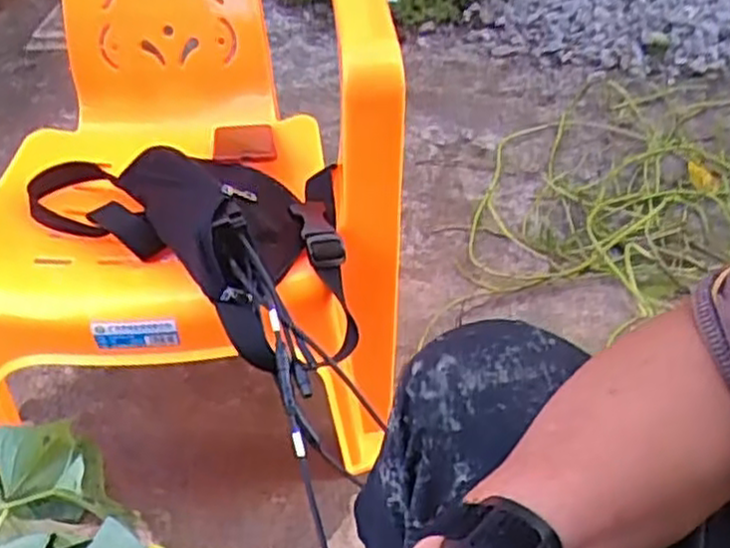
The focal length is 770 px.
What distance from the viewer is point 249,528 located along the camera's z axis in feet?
2.98

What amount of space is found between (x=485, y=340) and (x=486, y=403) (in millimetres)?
38

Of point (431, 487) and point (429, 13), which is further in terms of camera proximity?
point (429, 13)

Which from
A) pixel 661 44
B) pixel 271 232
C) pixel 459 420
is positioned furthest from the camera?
pixel 661 44

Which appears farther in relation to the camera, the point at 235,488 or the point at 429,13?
the point at 429,13

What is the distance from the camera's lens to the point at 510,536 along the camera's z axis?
0.930ft

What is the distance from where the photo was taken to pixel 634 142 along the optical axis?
1373 mm

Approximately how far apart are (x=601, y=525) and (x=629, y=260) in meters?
0.92

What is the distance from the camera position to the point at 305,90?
1.57m

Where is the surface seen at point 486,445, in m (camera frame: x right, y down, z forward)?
(0.062, 0.088, 0.396)

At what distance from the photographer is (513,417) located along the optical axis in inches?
15.47

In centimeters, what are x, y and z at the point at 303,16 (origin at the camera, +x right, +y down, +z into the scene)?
(-14.5, -60.6, 180.7)

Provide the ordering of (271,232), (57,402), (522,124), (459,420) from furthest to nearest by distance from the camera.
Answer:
1. (522,124)
2. (57,402)
3. (271,232)
4. (459,420)

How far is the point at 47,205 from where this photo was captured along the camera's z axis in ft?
2.68

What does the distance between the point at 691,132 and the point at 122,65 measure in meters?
1.02

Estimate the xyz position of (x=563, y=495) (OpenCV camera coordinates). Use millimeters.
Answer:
(77, 87, 301)

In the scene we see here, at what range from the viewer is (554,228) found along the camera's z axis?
49.16 inches

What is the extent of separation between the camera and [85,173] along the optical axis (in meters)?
0.86

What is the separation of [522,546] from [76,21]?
0.91 meters

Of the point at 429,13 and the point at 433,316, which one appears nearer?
the point at 433,316

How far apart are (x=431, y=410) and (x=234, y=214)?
1.103ft

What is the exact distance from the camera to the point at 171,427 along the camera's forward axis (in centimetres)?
103.2

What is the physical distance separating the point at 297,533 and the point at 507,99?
99.5 centimetres
